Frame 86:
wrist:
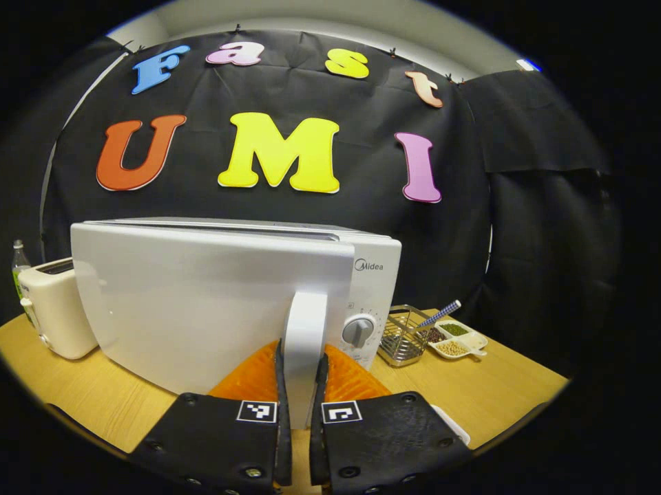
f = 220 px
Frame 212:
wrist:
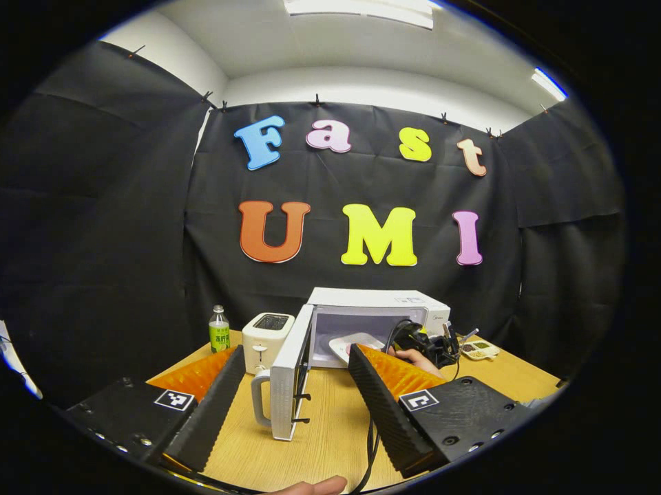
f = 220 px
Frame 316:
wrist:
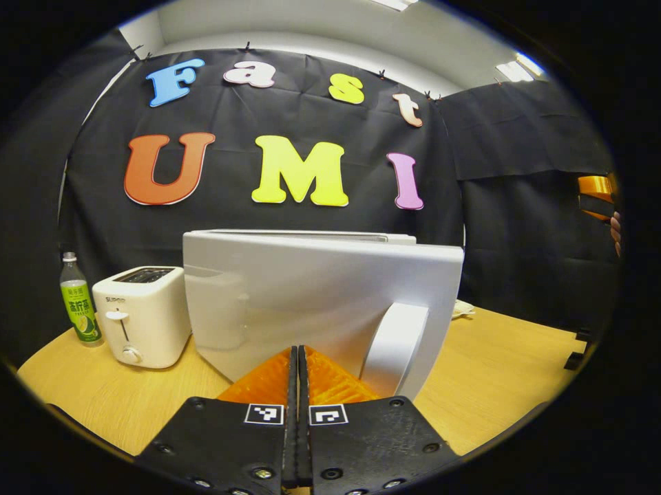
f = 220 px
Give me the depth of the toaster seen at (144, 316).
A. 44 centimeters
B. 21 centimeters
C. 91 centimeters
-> B. 21 centimeters
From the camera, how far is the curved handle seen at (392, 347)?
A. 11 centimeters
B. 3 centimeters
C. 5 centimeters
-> A. 11 centimeters
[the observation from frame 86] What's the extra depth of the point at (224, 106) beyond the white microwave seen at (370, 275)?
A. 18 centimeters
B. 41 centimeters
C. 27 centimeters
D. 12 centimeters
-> C. 27 centimeters
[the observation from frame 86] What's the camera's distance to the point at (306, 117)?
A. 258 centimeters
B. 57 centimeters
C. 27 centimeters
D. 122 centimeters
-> B. 57 centimeters
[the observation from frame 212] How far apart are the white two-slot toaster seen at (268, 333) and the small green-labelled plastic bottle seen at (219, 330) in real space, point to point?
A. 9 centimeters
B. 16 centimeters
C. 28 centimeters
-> B. 16 centimeters
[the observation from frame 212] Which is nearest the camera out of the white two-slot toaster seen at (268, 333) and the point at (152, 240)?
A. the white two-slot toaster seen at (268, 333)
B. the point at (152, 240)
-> A. the white two-slot toaster seen at (268, 333)
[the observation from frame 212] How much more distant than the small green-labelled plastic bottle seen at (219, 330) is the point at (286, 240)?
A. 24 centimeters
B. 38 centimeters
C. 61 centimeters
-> B. 38 centimeters
